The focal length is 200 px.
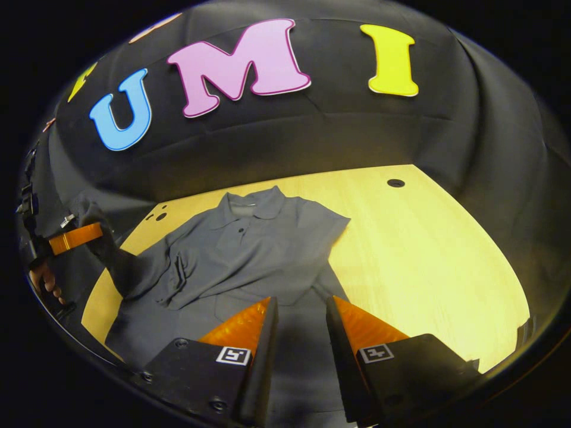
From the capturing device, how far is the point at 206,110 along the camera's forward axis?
0.416 m

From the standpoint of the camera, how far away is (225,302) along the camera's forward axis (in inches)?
10.78

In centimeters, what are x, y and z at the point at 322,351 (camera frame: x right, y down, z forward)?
(4.4, 19.4, 17.7)

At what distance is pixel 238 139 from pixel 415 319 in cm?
61.4

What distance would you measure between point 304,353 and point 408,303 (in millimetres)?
163

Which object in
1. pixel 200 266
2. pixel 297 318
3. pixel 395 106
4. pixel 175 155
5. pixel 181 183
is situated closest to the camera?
pixel 297 318

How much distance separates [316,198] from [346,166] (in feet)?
0.679

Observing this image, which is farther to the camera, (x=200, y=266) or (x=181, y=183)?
(x=181, y=183)

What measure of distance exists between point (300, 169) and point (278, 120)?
0.669 ft

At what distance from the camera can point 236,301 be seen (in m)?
0.272

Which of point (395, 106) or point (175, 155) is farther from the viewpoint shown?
point (175, 155)

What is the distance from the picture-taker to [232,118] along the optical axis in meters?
0.450

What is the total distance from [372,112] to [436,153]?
0.302 metres

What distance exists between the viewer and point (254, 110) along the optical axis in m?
0.434

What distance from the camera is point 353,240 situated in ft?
1.103

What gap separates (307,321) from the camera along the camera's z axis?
0.221m

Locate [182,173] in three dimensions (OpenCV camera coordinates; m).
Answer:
(-0.370, -0.165, 0.602)

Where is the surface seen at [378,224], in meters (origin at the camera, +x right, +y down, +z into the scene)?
(0.188, 0.024, 0.353)

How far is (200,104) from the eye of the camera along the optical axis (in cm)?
40.0

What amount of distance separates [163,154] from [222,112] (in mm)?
269

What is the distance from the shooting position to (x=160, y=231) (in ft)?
1.803

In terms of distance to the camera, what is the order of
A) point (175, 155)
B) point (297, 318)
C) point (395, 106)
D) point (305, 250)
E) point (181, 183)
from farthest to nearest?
point (181, 183) > point (175, 155) > point (395, 106) > point (305, 250) > point (297, 318)

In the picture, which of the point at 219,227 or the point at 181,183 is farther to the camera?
the point at 181,183
